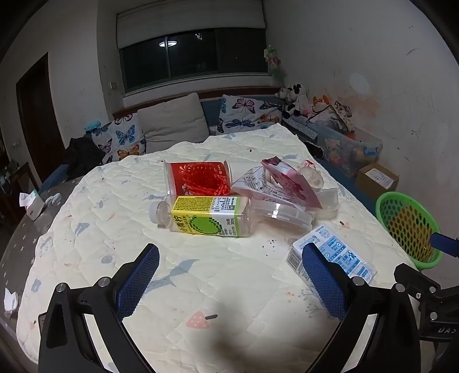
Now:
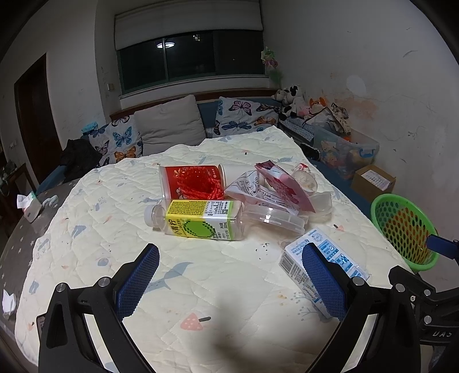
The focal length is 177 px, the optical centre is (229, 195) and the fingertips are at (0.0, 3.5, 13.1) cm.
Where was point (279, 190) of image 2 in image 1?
[286, 186]
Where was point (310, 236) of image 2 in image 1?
[318, 232]
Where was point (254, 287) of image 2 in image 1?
[261, 284]
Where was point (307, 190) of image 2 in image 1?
[314, 187]
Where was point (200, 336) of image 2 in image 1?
[206, 334]
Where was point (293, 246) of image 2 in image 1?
[301, 242]
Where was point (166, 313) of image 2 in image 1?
[172, 311]
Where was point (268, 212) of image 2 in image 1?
[275, 208]
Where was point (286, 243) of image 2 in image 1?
[293, 240]
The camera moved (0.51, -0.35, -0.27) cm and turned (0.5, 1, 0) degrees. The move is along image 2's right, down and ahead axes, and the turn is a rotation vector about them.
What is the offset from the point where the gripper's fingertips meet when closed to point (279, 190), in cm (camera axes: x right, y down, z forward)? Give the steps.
In image 1: (286, 186)
Lens distortion: small
Corrected for the turn = (286, 186) rotated by (-0.5, -1, 0) degrees = (283, 188)
Shift in x = 283 - 279 = 4 px, too small to triangulate
Depth by eye ≈ 23.5 cm
Right of the camera ≈ 7.0 cm
Down from the camera ≈ -0.7 cm
Offset = (right, down, depth) - fingertips = (7.0, -0.7, 23.5) - (0.0, 3.5, 13.1) = (7.0, -4.2, 10.4) cm
Is that point where the fingertips would close? no
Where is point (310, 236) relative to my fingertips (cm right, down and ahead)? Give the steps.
In image 1: (318, 232)
Lens distortion: too large to triangulate
Depth by eye ≈ 20.8 cm
Right of the camera ≈ 10.6 cm
Down from the camera ≈ 5.3 cm
Offset = (right, down, depth) - fingertips = (10.6, 5.3, 20.8) - (0.0, 3.5, 13.1) = (10.6, 1.8, 7.7) cm
Is that point where the fingertips would close? no
